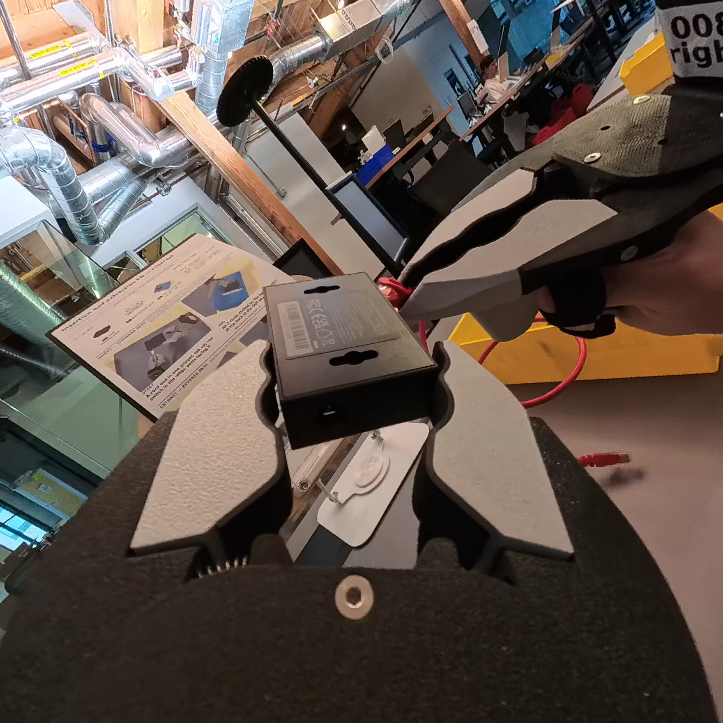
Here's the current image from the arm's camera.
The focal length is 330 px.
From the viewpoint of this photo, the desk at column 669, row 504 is 0.27 m away.
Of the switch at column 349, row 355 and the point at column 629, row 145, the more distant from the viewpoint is the point at column 629, row 145.
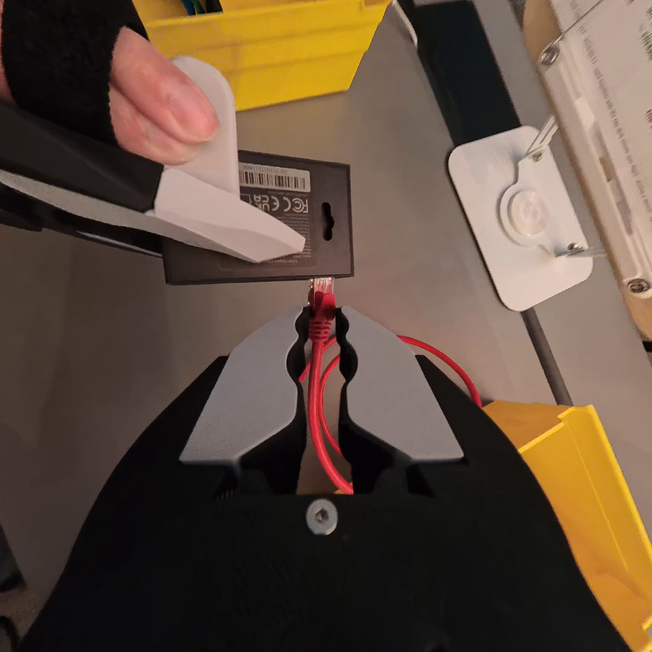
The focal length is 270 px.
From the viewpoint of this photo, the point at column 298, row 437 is 0.08 m away.
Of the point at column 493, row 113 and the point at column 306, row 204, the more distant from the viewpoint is the point at column 493, row 113.
